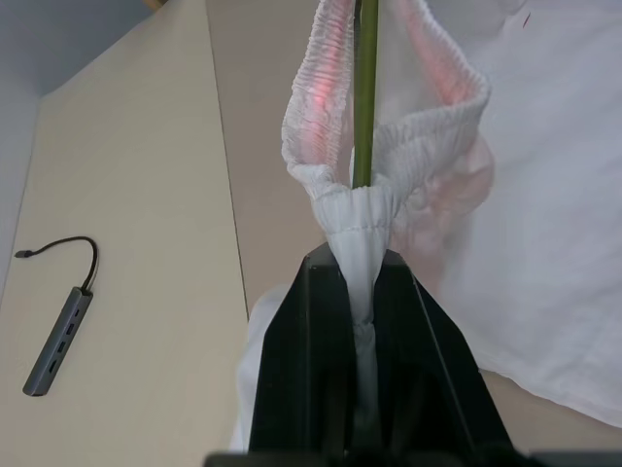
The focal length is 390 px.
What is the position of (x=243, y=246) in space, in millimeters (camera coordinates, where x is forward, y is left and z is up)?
(336, 60, -12)

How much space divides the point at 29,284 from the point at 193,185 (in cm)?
29.3

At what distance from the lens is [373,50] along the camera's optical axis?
8.8 cm

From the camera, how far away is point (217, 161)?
1.308 feet

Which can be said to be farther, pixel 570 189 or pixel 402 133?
pixel 570 189

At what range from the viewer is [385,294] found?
0.220 feet

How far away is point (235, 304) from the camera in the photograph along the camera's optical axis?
31.2 centimetres

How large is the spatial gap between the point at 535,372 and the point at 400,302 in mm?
184

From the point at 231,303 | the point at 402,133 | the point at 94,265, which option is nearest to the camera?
the point at 402,133

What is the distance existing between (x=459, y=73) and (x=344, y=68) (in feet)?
0.107

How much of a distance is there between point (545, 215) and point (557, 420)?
11.1 centimetres

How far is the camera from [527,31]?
0.276 meters

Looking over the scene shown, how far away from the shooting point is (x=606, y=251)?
205 millimetres

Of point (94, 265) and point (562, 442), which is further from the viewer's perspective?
point (94, 265)

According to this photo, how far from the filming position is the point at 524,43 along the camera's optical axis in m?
0.272

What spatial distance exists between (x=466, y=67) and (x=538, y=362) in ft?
0.566

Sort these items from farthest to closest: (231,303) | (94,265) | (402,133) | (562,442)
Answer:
1. (94,265)
2. (231,303)
3. (562,442)
4. (402,133)

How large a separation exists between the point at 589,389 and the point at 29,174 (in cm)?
75.9

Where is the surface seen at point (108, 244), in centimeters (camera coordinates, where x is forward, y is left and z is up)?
(44.1, 23.7, -1.4)

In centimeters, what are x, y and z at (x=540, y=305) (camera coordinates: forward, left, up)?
(21.2, -12.8, -4.0)

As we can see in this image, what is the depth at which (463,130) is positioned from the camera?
0.329 ft

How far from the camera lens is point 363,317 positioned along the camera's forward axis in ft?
0.233

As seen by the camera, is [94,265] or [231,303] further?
[94,265]
